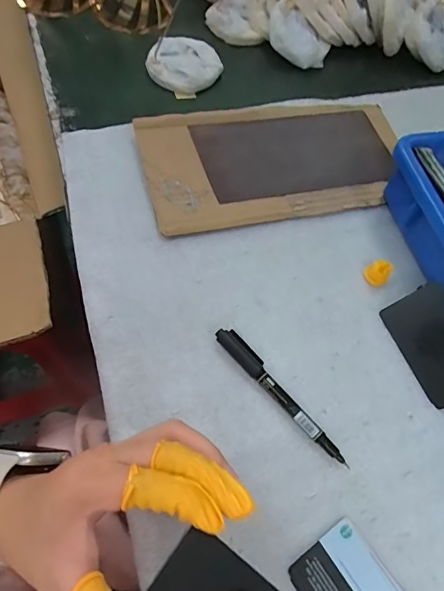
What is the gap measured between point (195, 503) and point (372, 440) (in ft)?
0.552

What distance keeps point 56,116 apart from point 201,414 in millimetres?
332

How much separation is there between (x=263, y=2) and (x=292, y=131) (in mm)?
188

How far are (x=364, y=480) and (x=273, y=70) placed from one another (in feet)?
1.445

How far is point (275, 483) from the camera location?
297 millimetres

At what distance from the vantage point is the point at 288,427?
0.315m

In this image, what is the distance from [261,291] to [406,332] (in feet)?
0.405

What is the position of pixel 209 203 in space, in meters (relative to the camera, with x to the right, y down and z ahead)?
(-0.012, -0.086, 0.394)

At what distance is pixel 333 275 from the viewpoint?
0.380 m

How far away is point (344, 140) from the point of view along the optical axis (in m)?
0.444

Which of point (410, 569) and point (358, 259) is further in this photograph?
point (358, 259)

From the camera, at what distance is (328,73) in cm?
51.5

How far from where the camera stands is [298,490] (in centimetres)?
29.6

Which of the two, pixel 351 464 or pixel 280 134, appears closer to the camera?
pixel 351 464

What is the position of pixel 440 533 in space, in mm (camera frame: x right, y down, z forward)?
(150, 164, 292)

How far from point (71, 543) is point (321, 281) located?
26.9 cm

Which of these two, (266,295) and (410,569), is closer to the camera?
(410,569)

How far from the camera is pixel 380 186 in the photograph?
16.61 inches

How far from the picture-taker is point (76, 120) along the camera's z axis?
0.429 meters

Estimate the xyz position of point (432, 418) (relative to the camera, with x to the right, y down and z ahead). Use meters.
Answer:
(0.162, 0.095, 0.327)

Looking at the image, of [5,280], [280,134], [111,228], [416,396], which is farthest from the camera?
[5,280]

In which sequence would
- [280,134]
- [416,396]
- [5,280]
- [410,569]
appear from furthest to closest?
[5,280] > [280,134] > [416,396] > [410,569]

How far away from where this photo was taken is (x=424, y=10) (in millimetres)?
488
